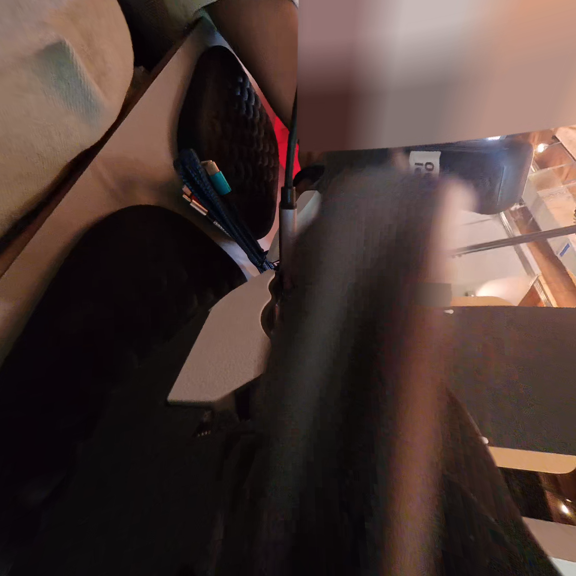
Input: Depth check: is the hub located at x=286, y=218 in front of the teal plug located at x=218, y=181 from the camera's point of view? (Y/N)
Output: Y.
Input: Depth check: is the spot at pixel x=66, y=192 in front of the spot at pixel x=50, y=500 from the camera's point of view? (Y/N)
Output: N.
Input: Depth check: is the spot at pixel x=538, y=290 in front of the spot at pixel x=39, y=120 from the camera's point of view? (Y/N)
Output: N.
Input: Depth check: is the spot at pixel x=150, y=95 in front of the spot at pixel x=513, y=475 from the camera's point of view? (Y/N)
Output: Y.
